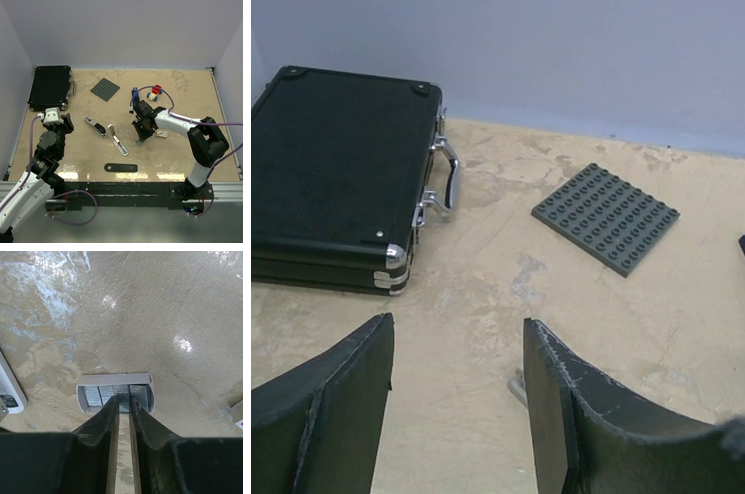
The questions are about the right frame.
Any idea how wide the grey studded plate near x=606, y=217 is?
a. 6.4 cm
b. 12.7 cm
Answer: b. 12.7 cm
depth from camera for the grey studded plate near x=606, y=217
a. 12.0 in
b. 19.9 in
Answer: b. 19.9 in
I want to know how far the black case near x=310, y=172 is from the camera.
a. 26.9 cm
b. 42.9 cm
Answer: b. 42.9 cm
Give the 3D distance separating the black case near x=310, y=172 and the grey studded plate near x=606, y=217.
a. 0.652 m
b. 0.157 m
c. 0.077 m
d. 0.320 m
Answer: d. 0.320 m
